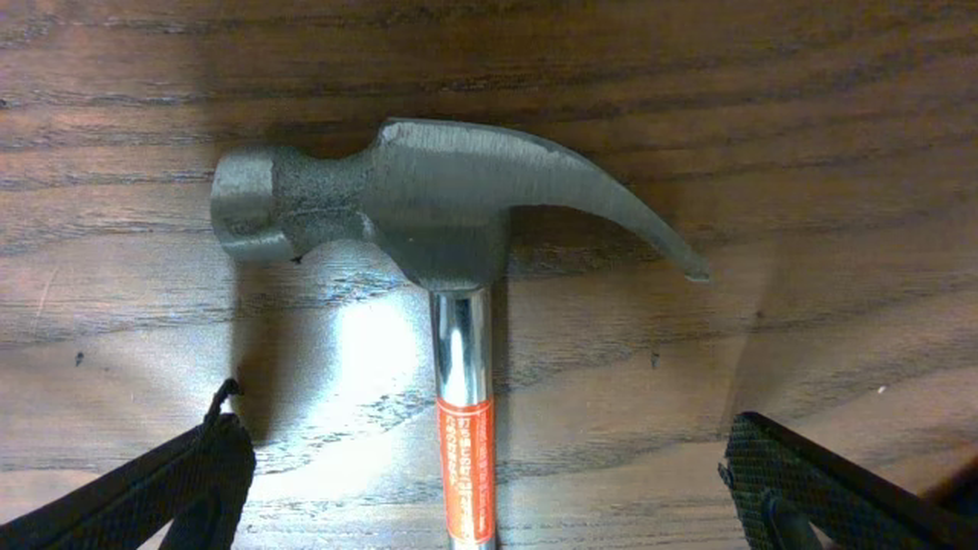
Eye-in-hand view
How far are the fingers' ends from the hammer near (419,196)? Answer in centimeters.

6 centimeters.

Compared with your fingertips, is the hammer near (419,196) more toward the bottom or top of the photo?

Top.

